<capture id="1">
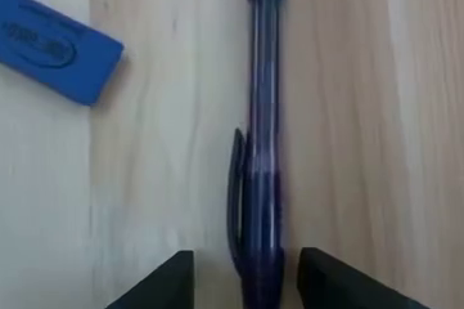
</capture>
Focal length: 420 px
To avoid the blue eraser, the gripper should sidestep right.
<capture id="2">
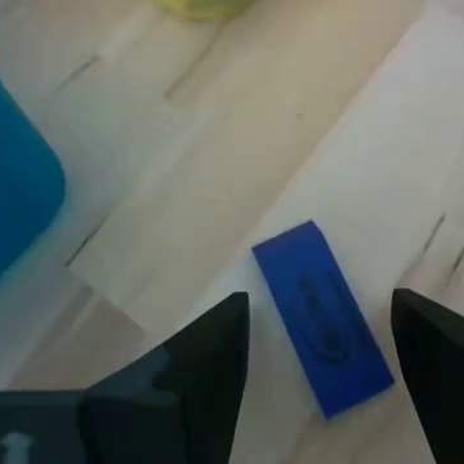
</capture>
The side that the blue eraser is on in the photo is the right.
